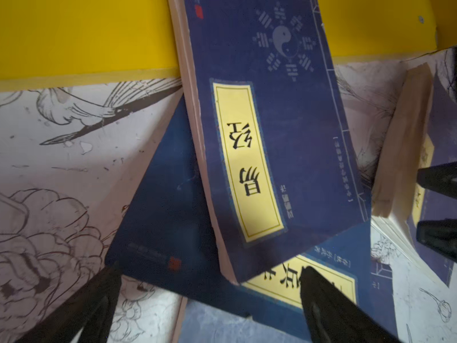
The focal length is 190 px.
Which way is the navy book at pixel (272, 138) from the fingertips, left or right, and how far?
right 4.2cm

How far must I push the gripper forward so the fingertips line up with the navy book at pixel (272, 138)?
approximately 6.3cm

